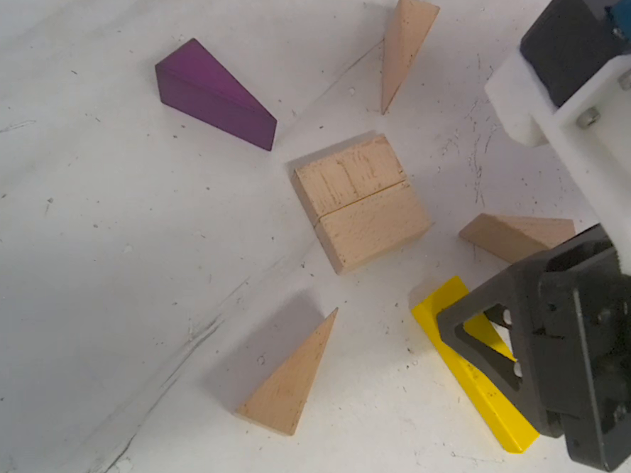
Looking at this picture, how long is the rectangular block at 378,223?
[1] 5.9 cm [2] 2.4 cm [3] 3.7 cm

[1] 5.9 cm

Quick check: the rectangular block at 378,223 wider than 5.4 cm?
[1] No [2] Yes

[1] No

